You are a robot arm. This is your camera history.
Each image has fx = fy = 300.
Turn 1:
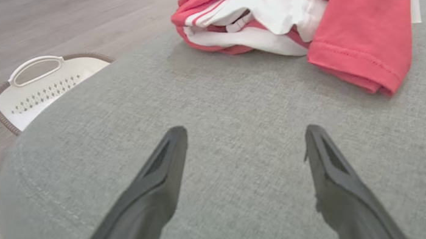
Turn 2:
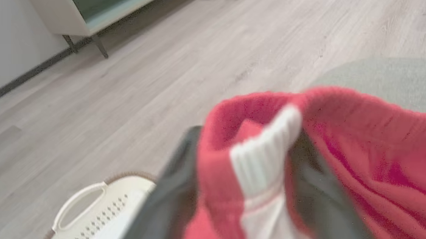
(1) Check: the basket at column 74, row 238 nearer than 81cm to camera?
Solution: yes
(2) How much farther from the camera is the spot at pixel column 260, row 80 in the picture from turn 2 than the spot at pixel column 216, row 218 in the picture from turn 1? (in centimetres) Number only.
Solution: 84.9
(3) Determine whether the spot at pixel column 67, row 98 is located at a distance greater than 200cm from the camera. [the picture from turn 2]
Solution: no
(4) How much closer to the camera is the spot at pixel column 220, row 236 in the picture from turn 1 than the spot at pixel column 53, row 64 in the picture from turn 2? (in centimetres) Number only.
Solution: 154.6
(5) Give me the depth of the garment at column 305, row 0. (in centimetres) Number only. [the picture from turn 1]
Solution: 21.7
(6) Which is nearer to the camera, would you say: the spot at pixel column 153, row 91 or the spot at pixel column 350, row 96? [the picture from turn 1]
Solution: spot at pixel column 350, row 96
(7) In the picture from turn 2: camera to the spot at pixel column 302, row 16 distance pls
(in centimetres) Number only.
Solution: 129.2
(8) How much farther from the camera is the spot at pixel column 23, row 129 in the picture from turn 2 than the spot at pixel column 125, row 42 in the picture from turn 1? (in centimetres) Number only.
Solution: 17.5
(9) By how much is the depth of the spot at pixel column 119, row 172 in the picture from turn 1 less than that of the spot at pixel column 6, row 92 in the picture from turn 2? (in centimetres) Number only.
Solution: 137.8
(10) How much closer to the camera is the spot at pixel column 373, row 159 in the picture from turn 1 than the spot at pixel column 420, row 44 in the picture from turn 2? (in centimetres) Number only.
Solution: 72.3
